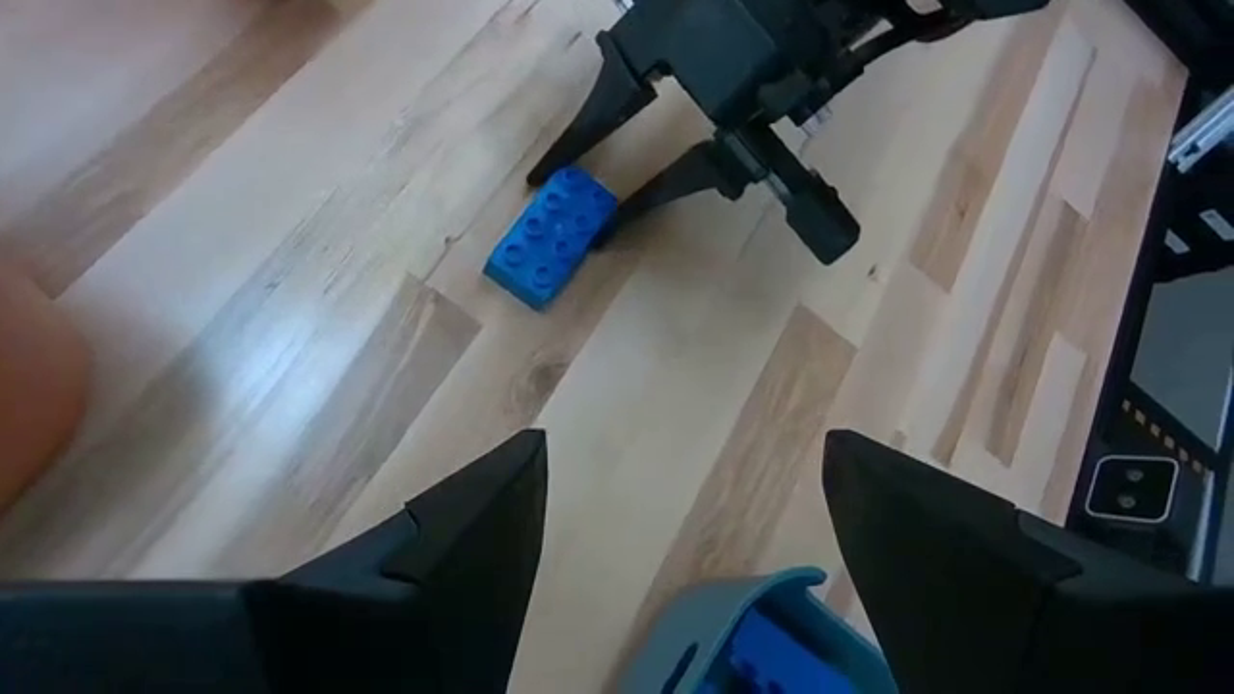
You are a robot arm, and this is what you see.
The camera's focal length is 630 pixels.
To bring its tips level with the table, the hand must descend 18.0 centimeters.
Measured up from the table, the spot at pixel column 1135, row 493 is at 3.7 centimeters.
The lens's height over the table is 28.0 centimeters.
